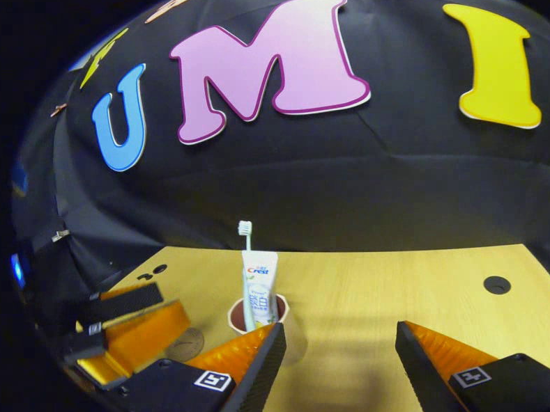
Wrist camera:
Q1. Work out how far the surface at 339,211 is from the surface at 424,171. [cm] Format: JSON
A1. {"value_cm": 18.0}

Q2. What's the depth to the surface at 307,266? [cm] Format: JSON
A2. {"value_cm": 45.8}

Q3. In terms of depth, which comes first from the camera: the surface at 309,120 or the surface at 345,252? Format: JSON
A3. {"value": "surface at 309,120"}

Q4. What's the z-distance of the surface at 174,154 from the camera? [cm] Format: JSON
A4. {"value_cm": 46.2}

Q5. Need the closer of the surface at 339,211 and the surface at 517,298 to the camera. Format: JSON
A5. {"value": "surface at 517,298"}

